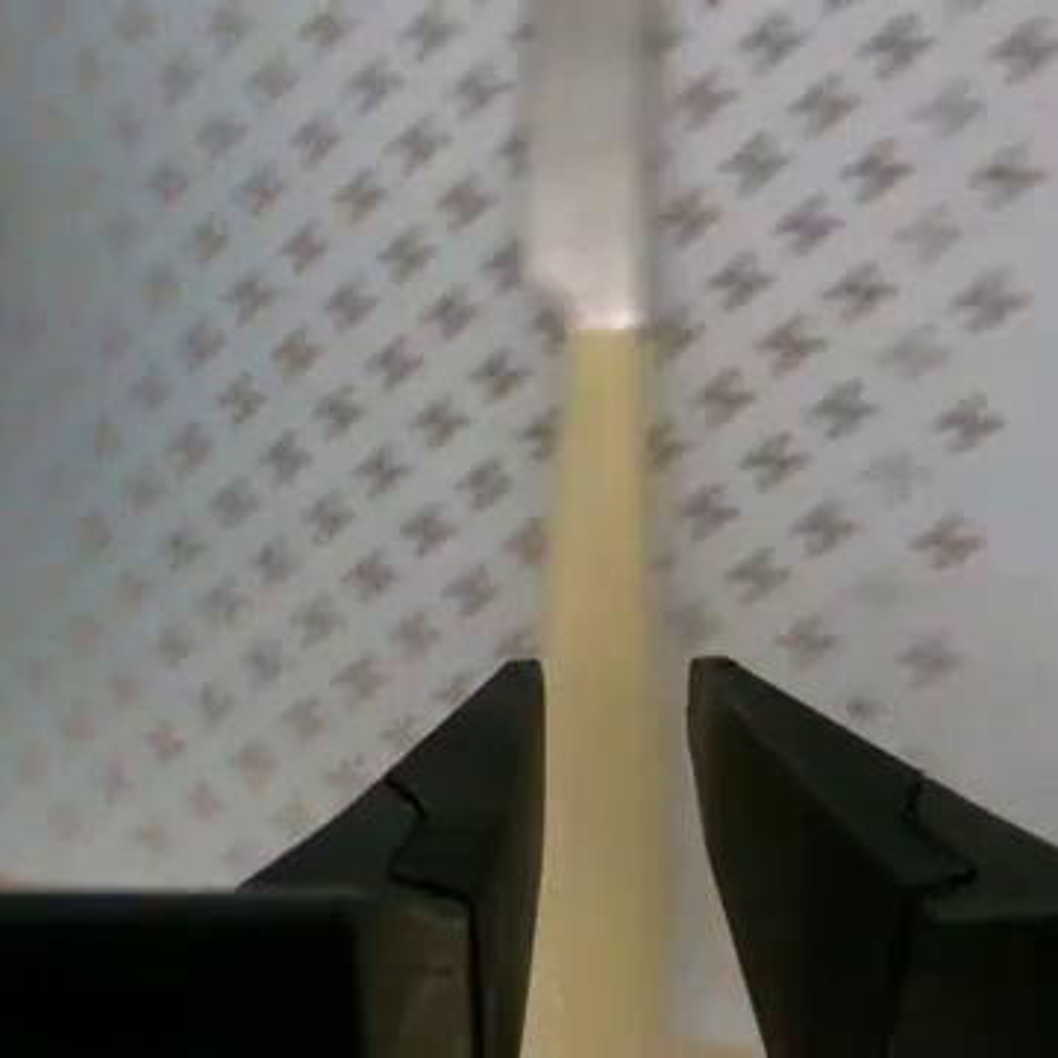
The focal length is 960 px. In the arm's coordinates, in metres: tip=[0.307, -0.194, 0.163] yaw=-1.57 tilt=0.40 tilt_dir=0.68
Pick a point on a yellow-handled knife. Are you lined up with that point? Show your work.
Yellow-handled knife: pixel (595, 504)
Going straight down, the gripper lands at: (645, 659)
Gap right in the picture ≈ -0.007 m
Gap up in the picture ≈ 0.022 m
Picture right, in the arm's axes = (cos(yaw), sin(yaw)) = (cos(-1.57), sin(-1.57)) = (0.001, -1.000)
Picture up, in the arm's axes = (-sin(yaw), cos(yaw)) = (1.000, 0.001)
Move = gap right × picture right + gap up × picture up = -0.007 × (0.001, -1.000) + 0.022 × (1.000, 0.001) = (0.022, 0.007) m
Goal = tip + move = (0.307, -0.194) + (0.022, 0.007) = (0.329, -0.187) m
Distance to move = √(0.022² + 0.007²) = 0.023 m
Lined up (within 0.02 m)? 0.023 ≥ 0.02, so no
